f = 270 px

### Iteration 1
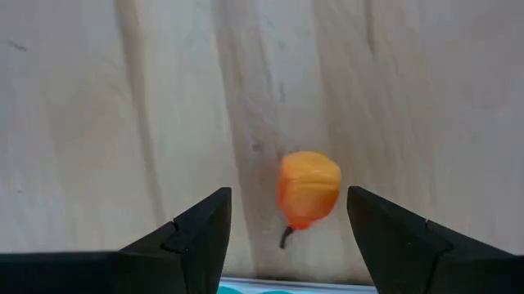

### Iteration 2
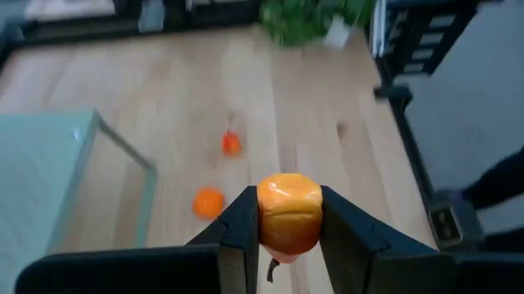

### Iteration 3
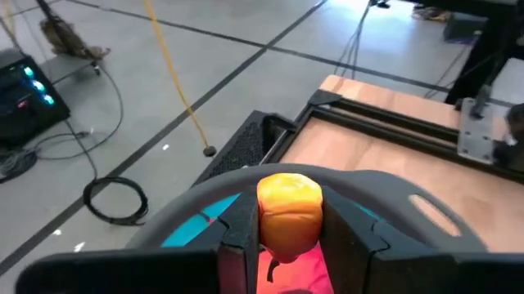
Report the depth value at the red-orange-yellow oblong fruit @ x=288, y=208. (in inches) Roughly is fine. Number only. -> 3
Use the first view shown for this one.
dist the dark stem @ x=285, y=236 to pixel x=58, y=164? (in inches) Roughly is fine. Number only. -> 5
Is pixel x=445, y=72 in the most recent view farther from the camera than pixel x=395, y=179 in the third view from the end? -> Yes.
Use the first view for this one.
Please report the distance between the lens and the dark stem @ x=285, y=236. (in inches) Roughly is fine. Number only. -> 5
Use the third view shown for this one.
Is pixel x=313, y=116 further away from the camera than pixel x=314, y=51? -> No.
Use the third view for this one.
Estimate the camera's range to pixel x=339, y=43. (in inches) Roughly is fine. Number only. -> 105
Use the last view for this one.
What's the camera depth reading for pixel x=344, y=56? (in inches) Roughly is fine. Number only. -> 98
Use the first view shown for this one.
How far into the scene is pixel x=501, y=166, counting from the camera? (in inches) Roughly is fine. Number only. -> 5
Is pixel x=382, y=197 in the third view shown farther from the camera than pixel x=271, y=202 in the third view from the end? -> Yes.
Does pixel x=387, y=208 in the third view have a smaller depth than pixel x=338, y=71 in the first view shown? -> No.
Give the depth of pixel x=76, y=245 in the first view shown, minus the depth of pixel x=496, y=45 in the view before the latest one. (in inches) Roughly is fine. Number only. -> -58
